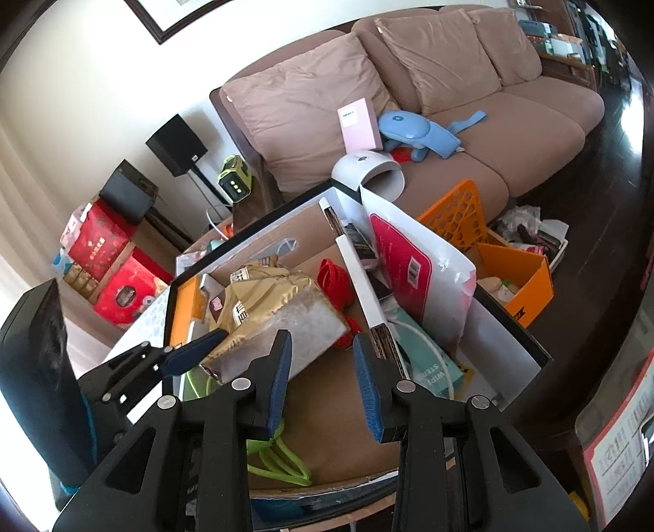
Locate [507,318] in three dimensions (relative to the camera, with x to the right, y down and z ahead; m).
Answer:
(0.124, 0.031, 0.131)

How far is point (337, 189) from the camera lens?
339mm

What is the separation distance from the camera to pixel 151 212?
86.8cm

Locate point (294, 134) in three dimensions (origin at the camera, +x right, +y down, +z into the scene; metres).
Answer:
(-0.087, -0.456, 0.746)

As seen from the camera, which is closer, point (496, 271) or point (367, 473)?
point (367, 473)

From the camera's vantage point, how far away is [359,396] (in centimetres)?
17.0

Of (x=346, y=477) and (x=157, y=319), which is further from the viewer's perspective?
(x=157, y=319)

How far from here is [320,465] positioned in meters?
0.143

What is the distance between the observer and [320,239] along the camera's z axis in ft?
0.979

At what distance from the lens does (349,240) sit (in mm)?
200

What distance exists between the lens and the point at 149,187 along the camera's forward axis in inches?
31.79

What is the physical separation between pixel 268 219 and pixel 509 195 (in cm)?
66.0

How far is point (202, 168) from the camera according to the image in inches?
40.66

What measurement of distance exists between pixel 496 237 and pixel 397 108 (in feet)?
1.993

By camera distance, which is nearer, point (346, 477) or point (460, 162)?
point (346, 477)

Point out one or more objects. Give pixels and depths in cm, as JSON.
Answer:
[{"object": "stiff white divider", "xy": [364, 295], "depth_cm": 15.4}, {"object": "flat red-and-white pouch", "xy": [413, 270], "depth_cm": 20.5}, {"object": "tan sofa", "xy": [511, 135], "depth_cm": 53.8}, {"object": "brown cardboard box", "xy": [327, 393], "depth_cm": 18.3}]

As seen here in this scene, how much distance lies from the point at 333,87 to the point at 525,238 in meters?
0.833

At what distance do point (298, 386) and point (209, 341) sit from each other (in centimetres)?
8.2
